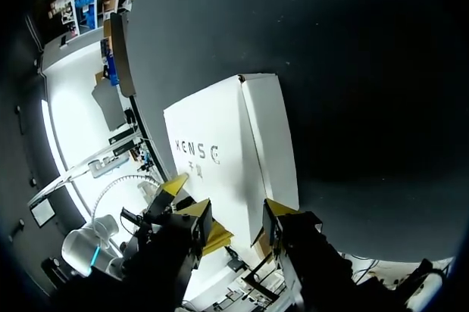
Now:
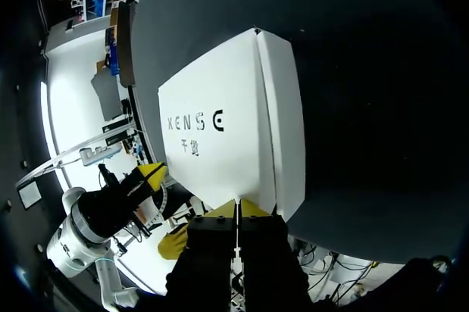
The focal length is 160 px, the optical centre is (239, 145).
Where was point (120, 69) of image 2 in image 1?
[119, 80]
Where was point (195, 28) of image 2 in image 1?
[188, 53]
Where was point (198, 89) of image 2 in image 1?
[199, 126]
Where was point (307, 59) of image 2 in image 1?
[294, 94]
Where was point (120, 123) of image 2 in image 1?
[125, 133]
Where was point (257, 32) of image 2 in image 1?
[241, 81]
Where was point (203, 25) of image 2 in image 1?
[195, 51]
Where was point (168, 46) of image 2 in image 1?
[165, 67]
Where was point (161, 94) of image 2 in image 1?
[166, 116]
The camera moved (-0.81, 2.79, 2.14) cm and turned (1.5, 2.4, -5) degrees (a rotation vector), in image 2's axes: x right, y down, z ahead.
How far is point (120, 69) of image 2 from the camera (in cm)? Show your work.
Same point in image 1: (119, 80)
Lens distortion: too large to triangulate
Estimated depth ≈ 118.1 cm
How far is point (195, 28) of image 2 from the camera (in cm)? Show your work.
Same point in image 1: (188, 53)
Lens distortion: too large to triangulate
Estimated depth ≈ 16.5 cm
